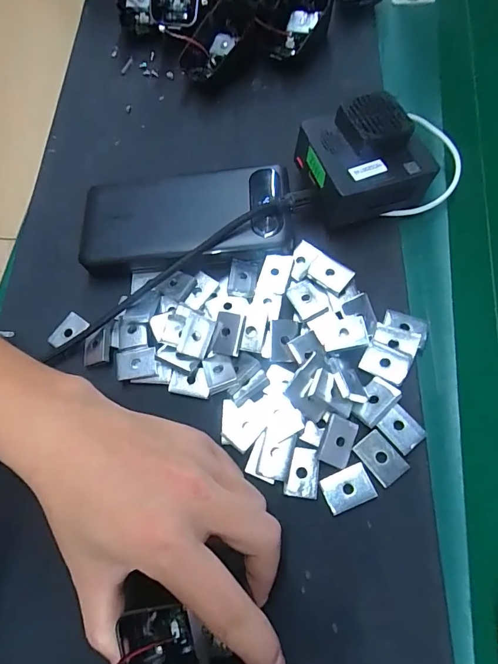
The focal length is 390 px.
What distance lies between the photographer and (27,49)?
2.457 ft

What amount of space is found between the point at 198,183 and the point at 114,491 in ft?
0.71

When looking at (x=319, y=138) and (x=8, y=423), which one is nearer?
(x=8, y=423)

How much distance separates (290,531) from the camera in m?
0.23

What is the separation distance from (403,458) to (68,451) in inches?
7.21

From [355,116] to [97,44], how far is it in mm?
300

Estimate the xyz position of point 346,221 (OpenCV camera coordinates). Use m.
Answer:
(0.070, -0.078, 0.278)

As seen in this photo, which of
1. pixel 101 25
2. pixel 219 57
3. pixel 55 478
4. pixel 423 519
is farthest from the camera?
pixel 101 25

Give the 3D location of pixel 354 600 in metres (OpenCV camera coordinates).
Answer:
(0.057, 0.146, 0.212)

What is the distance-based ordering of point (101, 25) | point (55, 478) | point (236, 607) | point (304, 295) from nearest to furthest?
point (236, 607), point (55, 478), point (304, 295), point (101, 25)

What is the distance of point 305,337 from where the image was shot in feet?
0.82

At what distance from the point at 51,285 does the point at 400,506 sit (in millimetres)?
306

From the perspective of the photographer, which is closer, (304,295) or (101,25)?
(304,295)

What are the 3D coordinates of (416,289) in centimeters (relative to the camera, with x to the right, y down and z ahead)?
(11.4, -2.8, 26.4)

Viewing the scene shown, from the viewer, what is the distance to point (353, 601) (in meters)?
0.21

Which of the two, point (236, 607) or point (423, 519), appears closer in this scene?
point (236, 607)

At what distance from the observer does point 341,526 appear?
0.22 metres

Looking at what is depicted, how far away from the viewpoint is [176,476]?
18.8 cm

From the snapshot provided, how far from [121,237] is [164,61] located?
206mm

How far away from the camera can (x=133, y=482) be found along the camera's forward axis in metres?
0.18

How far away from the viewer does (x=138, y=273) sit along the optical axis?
293mm

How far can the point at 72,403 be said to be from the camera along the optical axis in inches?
8.20

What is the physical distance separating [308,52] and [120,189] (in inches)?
8.19
